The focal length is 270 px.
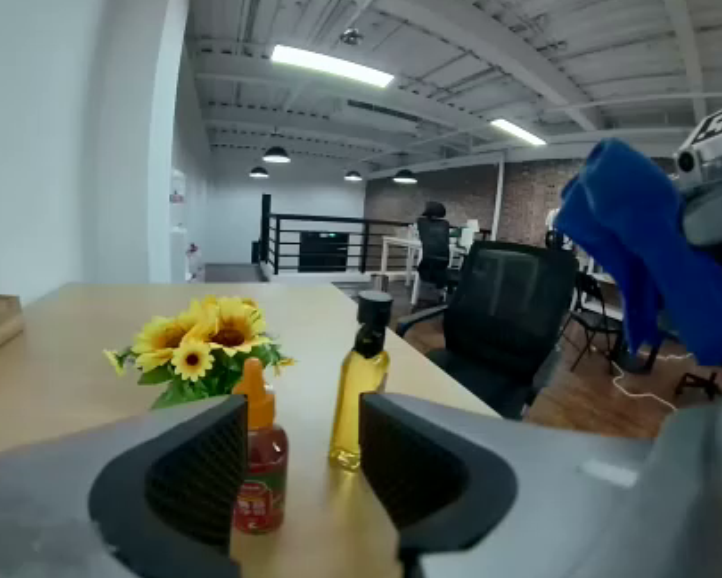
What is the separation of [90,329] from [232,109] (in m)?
4.99

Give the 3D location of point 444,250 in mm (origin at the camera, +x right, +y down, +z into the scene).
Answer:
(946, -414, 3051)

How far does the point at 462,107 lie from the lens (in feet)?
12.47

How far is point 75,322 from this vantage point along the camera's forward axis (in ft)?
1.35

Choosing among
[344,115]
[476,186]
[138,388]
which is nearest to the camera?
[138,388]

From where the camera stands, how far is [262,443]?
0.545 feet

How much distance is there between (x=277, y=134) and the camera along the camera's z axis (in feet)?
14.25

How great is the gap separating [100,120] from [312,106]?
3998 millimetres

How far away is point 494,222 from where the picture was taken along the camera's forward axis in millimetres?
5091

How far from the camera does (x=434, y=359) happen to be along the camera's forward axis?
4.003ft

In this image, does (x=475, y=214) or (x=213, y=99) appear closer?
(x=213, y=99)

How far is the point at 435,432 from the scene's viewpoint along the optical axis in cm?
8.1

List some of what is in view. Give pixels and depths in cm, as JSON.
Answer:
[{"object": "oil bottle", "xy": [361, 382], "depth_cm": 25.5}, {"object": "small bottle", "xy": [262, 466], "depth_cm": 16.5}]

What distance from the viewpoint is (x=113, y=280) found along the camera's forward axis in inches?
34.98

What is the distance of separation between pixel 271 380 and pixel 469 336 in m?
0.99

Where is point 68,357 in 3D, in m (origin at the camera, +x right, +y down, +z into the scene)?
(-0.511, 0.148, 0.306)

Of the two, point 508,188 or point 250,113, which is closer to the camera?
point 250,113

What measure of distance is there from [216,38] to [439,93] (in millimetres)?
3108
